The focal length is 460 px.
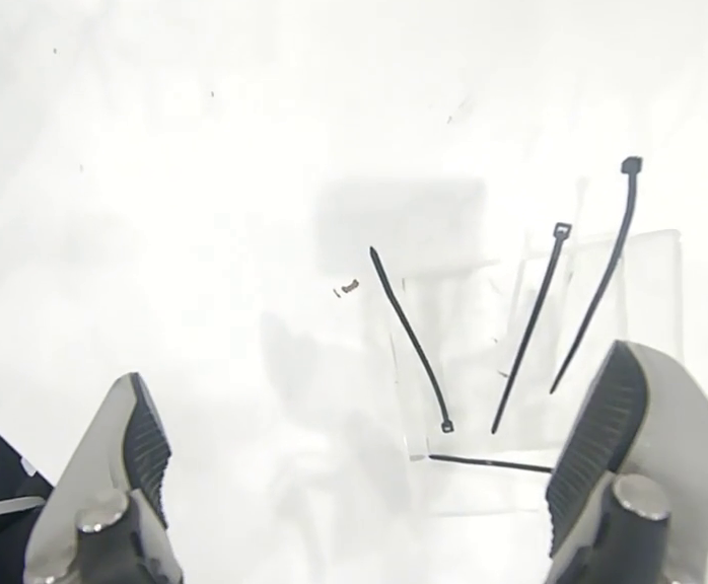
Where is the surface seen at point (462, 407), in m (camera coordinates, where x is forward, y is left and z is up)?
(0.194, -0.048, -0.052)

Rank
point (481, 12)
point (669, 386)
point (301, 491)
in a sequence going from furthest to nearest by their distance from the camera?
point (301, 491) > point (481, 12) > point (669, 386)

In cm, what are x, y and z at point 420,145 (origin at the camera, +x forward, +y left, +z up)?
(18.7, -2.7, 5.7)

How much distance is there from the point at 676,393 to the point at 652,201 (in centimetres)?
11.1

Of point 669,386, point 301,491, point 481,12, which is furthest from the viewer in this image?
point 301,491

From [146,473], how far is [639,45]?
0.673ft

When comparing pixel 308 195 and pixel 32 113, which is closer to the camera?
pixel 308 195

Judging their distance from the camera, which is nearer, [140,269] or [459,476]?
[459,476]

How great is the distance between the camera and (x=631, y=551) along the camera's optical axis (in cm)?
6.5

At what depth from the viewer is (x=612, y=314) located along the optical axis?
0.176 meters

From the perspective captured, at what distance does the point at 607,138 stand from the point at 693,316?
0.076 m

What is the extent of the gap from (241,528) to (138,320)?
0.120m

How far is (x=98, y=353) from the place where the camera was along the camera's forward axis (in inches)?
9.21

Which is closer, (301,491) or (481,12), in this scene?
(481,12)

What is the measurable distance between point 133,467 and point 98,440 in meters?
0.010

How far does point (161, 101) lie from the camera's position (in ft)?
0.687

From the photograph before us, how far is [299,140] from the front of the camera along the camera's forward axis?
198 millimetres

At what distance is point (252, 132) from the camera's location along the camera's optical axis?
20.2 centimetres

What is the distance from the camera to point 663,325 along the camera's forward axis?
0.565ft

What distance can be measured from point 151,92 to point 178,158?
29mm

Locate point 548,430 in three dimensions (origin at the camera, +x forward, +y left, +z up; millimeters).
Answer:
(186, -84, -61)

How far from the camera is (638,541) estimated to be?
0.066 m

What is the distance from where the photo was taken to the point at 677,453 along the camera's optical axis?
77 mm
